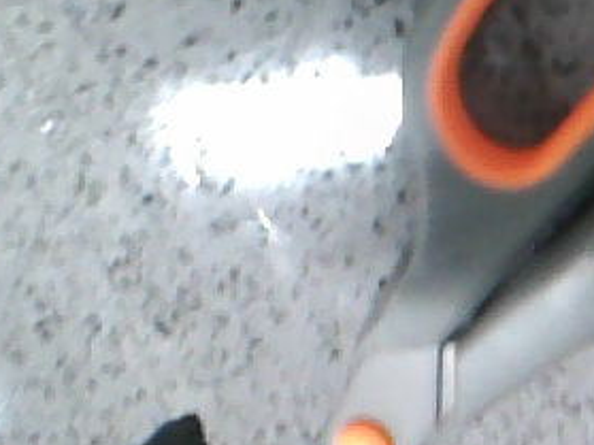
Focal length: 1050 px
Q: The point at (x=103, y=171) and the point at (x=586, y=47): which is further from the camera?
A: point at (x=103, y=171)
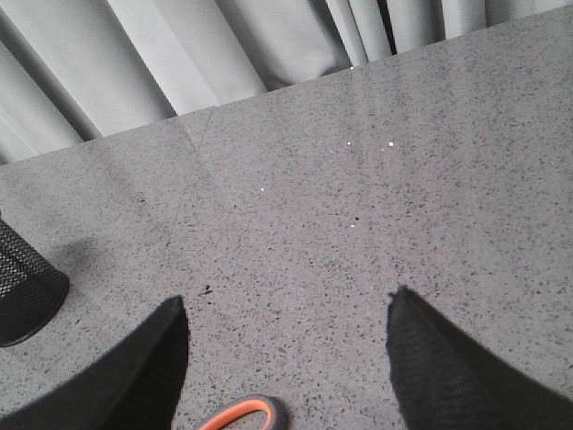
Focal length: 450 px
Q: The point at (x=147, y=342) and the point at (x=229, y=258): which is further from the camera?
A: point at (x=229, y=258)
